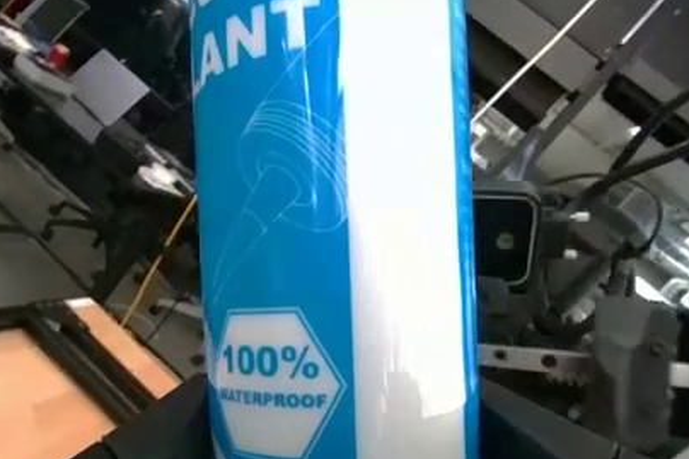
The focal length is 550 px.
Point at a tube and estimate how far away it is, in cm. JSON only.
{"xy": [338, 246], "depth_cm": 7.7}
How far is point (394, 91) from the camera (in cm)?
7.8
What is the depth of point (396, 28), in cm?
7.8
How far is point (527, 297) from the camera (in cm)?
26.8
